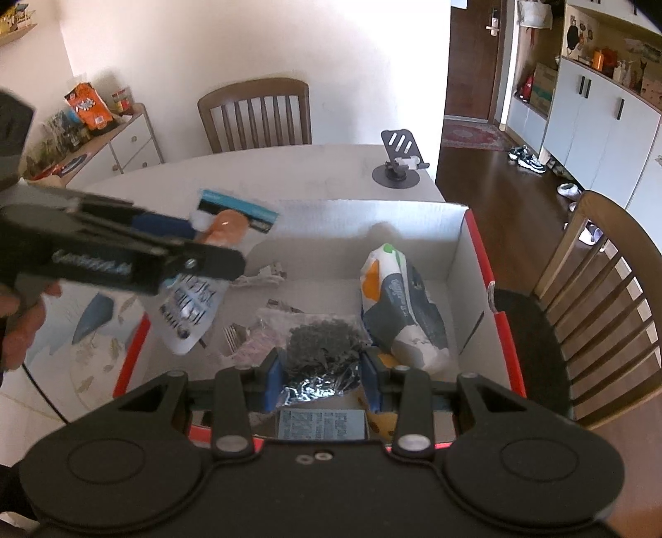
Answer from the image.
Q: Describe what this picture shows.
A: A black gripper is over an open white box with red edges holding assorted packets on a white table, while another gripper at the left holds a plastic packet, with wooden chairs and white cabinets around the room.
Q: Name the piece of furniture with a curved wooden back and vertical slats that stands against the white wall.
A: A wooden chair
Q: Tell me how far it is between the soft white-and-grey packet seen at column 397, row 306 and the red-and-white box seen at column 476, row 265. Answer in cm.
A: 8.3 centimeters
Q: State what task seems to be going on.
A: Moving packets into or out of a box
